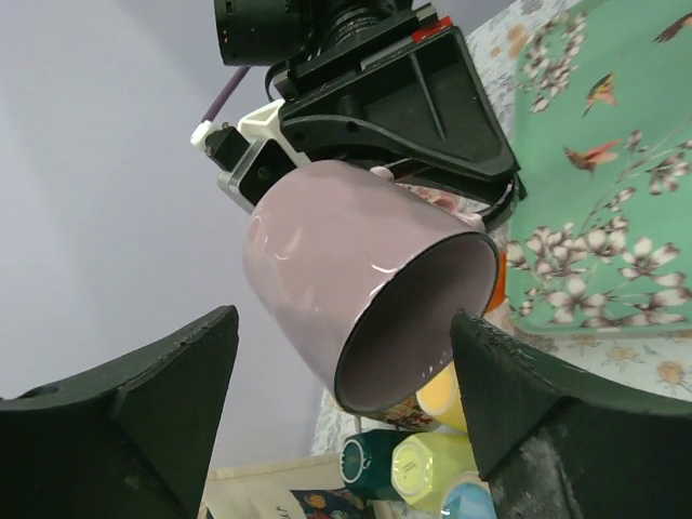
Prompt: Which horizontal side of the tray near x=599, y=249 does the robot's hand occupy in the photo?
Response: left

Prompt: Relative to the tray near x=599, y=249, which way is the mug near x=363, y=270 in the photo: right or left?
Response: left

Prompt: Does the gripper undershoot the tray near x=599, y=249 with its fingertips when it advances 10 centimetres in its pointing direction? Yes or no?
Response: yes

